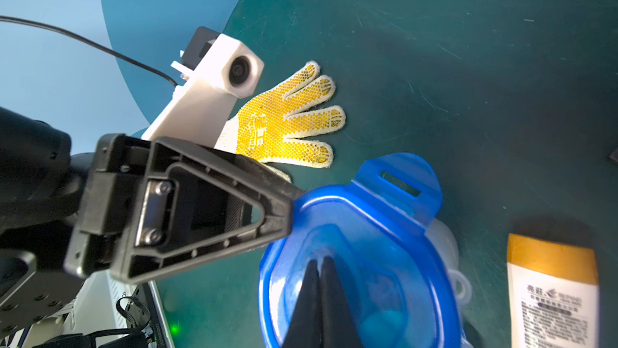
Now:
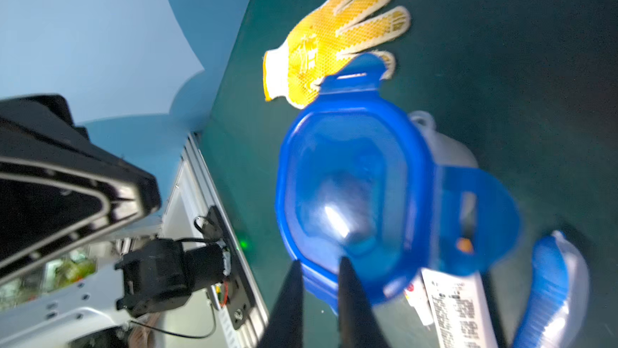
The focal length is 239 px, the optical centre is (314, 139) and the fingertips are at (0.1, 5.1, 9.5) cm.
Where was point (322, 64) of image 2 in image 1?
[269, 144]
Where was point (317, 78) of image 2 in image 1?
[264, 157]
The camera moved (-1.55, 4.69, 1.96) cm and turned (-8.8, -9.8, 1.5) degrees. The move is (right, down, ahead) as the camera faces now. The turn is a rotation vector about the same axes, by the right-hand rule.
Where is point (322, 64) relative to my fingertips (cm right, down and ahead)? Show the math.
Same point in image 1: (269, 144)
Lens distortion: small, but non-square pixels can throw off triangulation
Estimated depth ≈ 31.3 cm
Right of the camera ≈ 0.9 cm
Down from the camera ≈ -9.1 cm
From the fingertips = (right, down, depth) - fingertips = (0.9, -9.1, 31.3) - (0.1, 5.1, 9.5) = (0.8, -14.2, 21.8) cm
Between the fingers? no
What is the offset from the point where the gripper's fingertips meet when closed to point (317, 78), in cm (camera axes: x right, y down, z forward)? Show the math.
Same point in image 1: (264, 157)
Lens distortion: small, but non-square pixels can throw off triangulation
Estimated depth ≈ 31.4 cm
Right of the camera ≈ 0.3 cm
Down from the camera ≈ -7.5 cm
From the fingertips = (right, down, depth) - fingertips = (0.3, -7.5, 31.4) - (0.1, 5.1, 9.5) = (0.2, -12.6, 21.9) cm
Between the fingers? no
